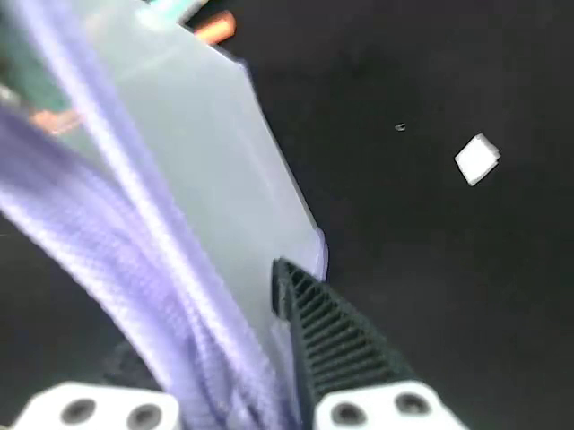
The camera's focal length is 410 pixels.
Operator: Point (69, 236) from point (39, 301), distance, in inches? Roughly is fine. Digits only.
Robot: 8
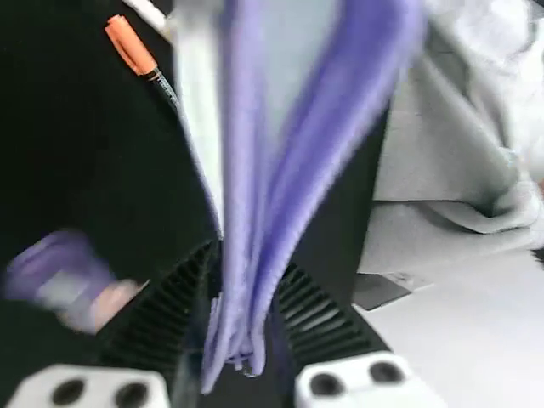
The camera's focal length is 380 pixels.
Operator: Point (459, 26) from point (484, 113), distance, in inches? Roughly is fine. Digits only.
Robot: 5
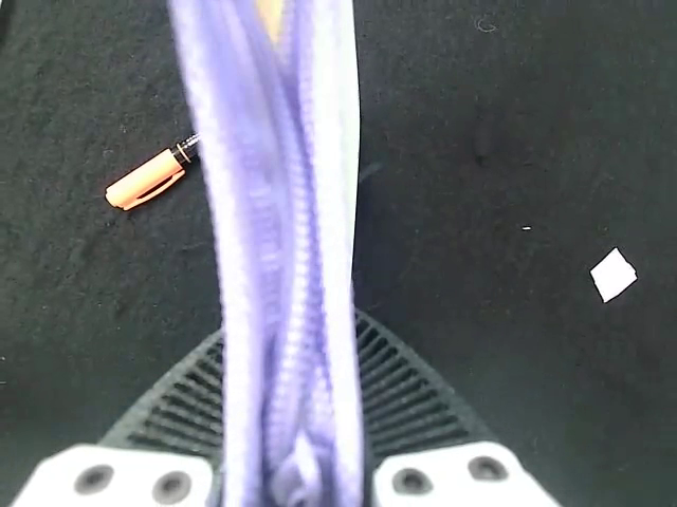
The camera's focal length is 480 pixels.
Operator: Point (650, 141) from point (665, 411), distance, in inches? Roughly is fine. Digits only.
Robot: 6
